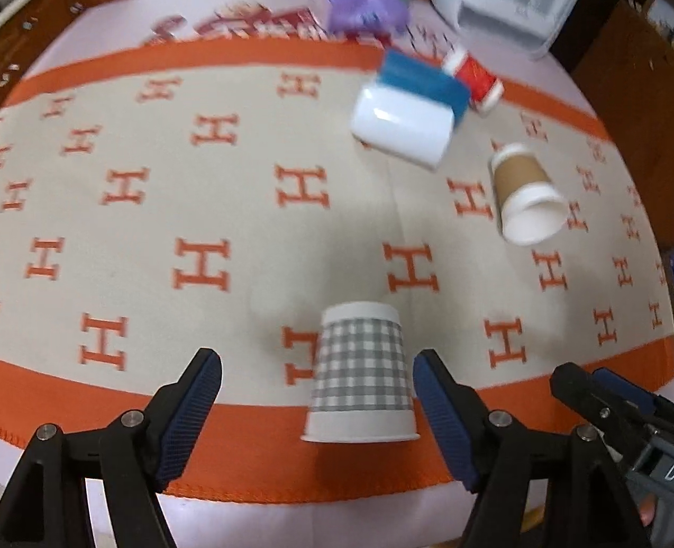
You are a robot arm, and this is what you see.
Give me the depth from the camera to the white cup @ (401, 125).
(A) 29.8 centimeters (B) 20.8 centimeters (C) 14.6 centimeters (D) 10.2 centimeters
(A)
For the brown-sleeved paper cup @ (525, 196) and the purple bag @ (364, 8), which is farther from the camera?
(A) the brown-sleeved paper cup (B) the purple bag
(B)
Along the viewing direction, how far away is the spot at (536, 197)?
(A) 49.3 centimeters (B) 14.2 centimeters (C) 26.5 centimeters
(C)
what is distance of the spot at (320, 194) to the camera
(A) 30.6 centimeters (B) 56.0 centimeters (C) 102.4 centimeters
(A)
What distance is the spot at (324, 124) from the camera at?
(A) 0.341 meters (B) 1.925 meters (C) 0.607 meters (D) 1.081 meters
(A)
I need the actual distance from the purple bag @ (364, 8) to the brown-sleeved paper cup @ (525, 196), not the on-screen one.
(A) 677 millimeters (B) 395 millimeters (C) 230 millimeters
(B)
